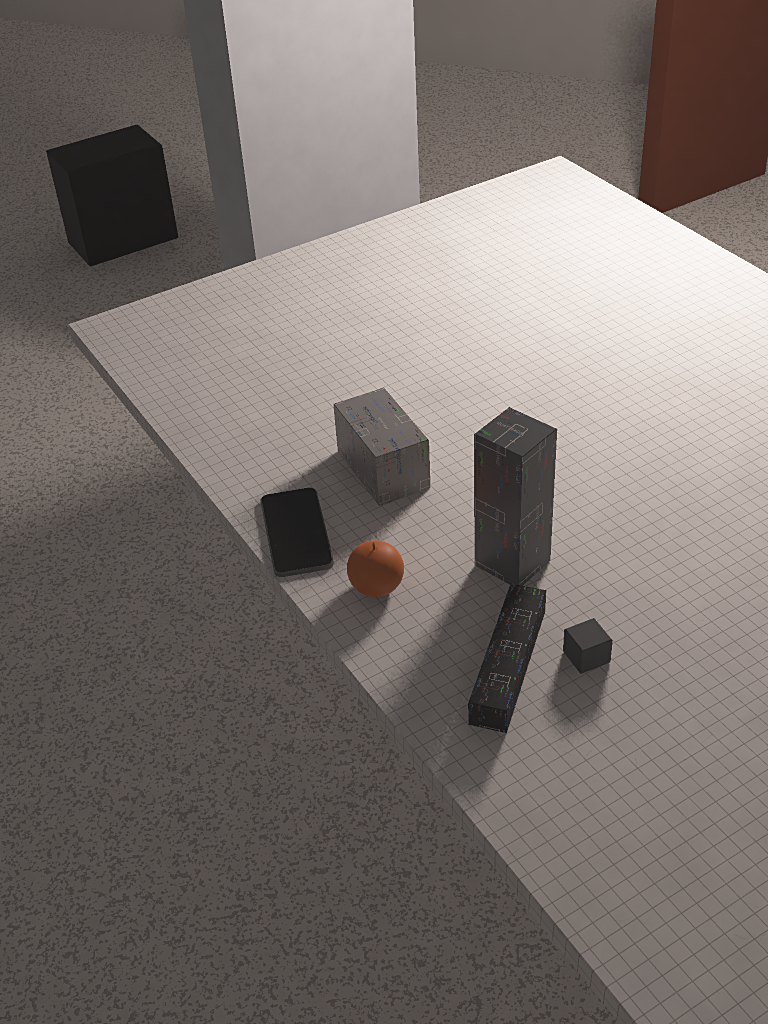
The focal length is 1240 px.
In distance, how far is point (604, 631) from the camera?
1.38 meters

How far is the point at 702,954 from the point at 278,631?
1.30m

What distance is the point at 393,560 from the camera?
4.786ft

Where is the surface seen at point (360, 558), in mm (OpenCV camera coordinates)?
(-28, 55, 1458)

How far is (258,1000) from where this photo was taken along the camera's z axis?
177.8 centimetres

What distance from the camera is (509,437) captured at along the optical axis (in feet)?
4.53

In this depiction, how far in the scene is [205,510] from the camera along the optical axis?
2.60 m

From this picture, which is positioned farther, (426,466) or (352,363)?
(352,363)

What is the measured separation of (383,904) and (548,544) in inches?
27.74

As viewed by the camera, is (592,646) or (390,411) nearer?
(592,646)

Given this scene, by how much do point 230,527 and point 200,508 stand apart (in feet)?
3.32

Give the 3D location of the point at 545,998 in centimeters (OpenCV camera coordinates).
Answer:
(22.9, 68.9, 175.9)

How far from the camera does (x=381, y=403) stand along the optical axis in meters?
1.65

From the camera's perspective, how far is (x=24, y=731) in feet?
7.13

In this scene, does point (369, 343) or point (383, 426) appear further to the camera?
point (369, 343)

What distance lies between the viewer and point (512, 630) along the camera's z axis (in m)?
1.39

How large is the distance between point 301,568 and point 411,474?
7.84 inches

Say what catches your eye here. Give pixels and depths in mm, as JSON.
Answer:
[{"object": "block", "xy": [587, 645], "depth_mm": 1364}, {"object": "phone", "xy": [296, 532], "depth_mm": 1574}]
